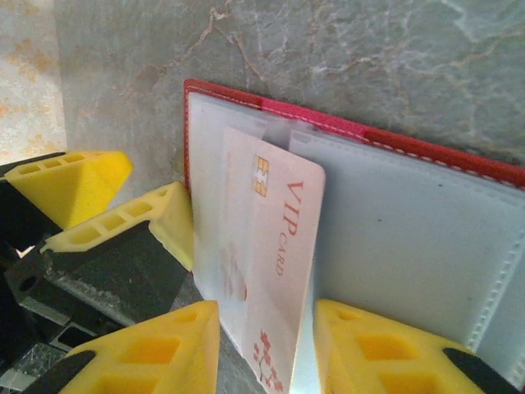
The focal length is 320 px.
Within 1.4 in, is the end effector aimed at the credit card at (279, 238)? Yes.
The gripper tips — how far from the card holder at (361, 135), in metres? 0.057 m.
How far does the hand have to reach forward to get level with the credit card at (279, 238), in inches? 0.7 in.
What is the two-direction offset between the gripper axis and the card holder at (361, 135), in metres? 0.025 m right / 0.050 m up.
